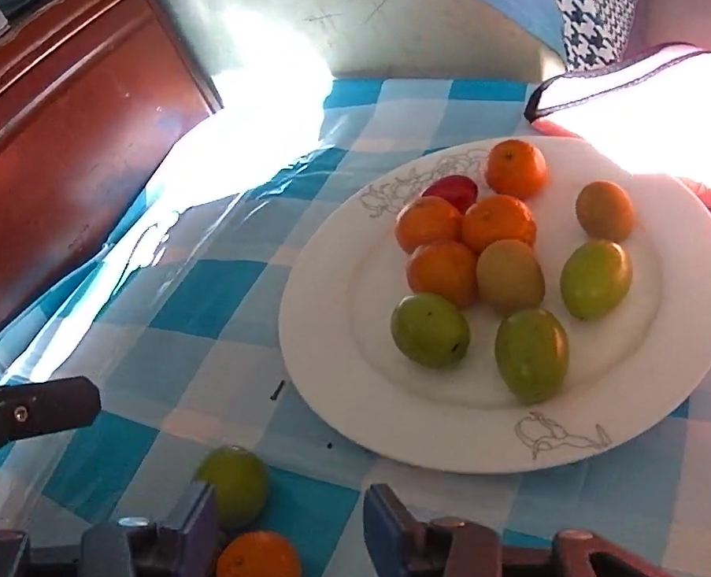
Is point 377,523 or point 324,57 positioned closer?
point 377,523

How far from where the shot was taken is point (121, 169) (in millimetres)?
447

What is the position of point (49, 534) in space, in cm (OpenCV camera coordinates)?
(-14.9, 11.9, 24.0)

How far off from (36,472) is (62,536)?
0.053 meters

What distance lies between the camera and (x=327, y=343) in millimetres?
254

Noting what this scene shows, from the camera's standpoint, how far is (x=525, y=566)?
8.5cm

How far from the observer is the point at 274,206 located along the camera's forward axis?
1.222ft

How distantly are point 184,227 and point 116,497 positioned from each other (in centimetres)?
21.0

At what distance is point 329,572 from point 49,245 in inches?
13.03

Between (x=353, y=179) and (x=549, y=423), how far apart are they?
0.731 ft

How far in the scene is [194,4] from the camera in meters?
0.464

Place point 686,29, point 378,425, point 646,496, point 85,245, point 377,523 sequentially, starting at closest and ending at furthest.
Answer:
point 377,523 → point 646,496 → point 378,425 → point 85,245 → point 686,29

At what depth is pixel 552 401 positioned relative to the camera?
198 millimetres

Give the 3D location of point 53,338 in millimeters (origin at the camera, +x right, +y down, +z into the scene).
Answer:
(-205, 31, 361)

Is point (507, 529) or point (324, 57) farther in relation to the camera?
point (324, 57)

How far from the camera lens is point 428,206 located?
268 millimetres

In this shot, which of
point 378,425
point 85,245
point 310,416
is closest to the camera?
point 378,425

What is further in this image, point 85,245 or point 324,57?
point 324,57

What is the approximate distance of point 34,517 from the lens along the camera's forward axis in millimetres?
252

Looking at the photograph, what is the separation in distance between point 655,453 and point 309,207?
0.246 meters

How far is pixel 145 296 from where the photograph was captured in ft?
1.161

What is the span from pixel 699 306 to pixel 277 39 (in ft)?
1.285

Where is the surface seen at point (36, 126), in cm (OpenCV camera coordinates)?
(-22.8, -12.6, 37.4)
